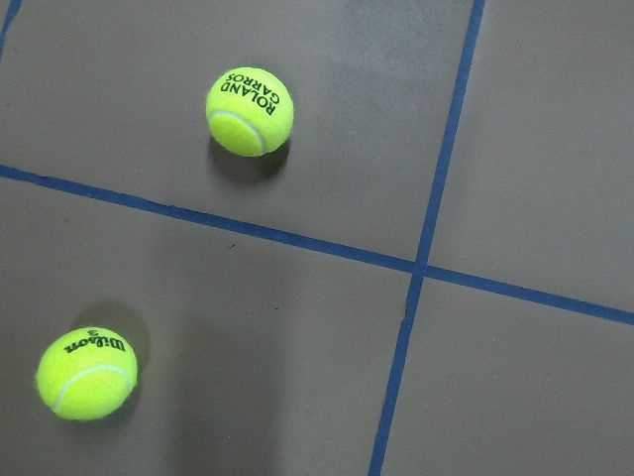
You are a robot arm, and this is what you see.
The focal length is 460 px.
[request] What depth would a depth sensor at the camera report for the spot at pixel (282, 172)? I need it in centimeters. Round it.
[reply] 39 cm
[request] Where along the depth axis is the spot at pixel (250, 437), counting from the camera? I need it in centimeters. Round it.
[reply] 38 cm
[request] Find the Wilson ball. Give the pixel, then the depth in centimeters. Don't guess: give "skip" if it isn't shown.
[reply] (87, 373), 32 cm
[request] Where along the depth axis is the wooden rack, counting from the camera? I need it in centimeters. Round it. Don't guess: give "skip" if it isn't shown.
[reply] skip
